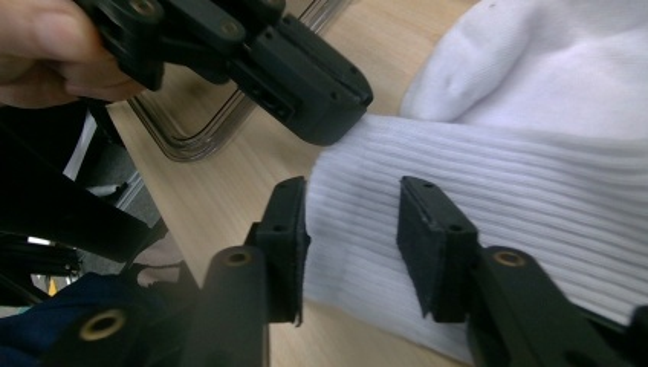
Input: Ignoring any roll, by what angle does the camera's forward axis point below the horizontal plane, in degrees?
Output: 58°
